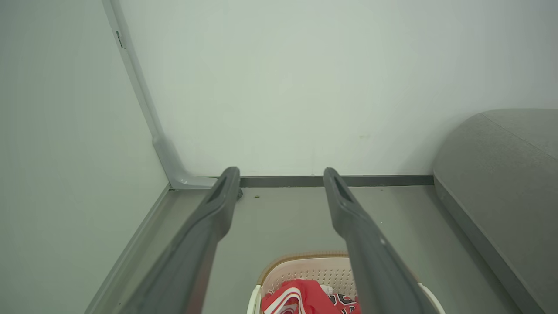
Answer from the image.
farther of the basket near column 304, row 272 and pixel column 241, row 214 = pixel column 241, row 214
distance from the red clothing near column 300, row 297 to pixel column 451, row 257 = 477 millimeters
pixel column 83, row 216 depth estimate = 392 millimeters
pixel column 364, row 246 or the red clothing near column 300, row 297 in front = pixel column 364, row 246
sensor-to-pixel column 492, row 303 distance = 458 millimeters
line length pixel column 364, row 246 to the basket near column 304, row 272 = 411 millimeters
